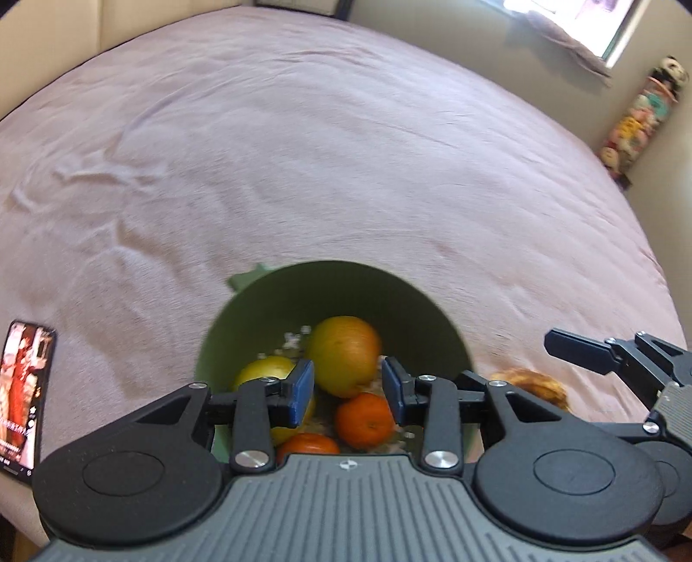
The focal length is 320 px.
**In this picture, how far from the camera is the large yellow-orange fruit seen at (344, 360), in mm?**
The large yellow-orange fruit seen at (344, 360) sits about 232 mm away.

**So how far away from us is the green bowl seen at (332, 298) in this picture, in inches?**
The green bowl seen at (332, 298) sits about 10.7 in away.

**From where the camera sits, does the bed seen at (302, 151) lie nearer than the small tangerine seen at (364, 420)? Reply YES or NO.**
NO

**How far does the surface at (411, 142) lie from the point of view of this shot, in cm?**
The camera is 54.5 cm from the surface at (411, 142).

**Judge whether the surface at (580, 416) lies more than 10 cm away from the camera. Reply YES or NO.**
YES

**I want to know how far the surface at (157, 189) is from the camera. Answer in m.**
About 0.332 m from the camera.

